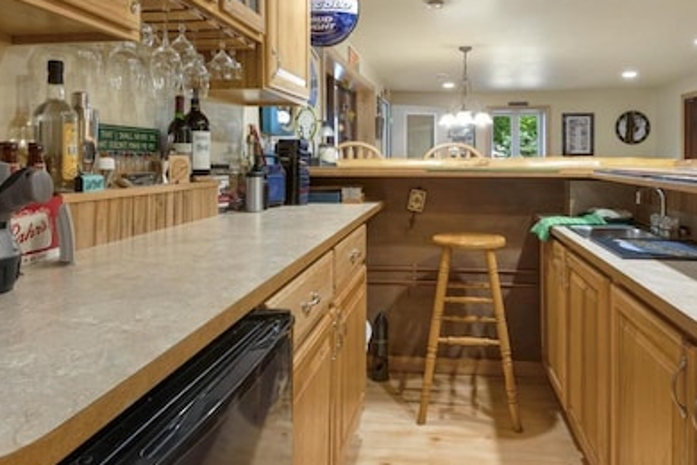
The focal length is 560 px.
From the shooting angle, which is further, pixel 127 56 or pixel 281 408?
pixel 127 56

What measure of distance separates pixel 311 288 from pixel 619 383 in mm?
906

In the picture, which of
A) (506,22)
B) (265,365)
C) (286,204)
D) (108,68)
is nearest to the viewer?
(265,365)

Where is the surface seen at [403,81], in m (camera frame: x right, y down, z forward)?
(0.88, -2.40, 8.70)

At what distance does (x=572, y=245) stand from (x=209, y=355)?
64.2 inches

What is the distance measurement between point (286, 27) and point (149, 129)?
731mm

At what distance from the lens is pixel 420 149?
33.0 feet

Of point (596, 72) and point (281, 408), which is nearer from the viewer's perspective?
point (281, 408)

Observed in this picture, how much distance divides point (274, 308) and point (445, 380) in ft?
6.77

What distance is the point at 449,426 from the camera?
2.47 meters

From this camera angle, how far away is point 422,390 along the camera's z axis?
2.62 metres

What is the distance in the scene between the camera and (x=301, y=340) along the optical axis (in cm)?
130

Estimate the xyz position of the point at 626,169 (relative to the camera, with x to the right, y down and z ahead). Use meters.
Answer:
(1.27, -0.29, 2.43)

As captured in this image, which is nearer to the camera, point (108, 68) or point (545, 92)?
point (108, 68)

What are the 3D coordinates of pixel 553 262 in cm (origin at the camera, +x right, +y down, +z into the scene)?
(93, 13, 249)

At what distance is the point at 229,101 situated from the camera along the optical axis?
2509mm

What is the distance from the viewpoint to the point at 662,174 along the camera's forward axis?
1784mm

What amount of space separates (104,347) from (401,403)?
2.21m

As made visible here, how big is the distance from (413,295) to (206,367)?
7.83ft

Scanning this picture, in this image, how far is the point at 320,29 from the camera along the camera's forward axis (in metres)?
2.70

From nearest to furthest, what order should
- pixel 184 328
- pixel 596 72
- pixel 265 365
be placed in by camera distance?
pixel 184 328
pixel 265 365
pixel 596 72

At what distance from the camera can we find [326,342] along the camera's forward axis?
1.55 meters

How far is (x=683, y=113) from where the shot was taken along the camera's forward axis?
825cm
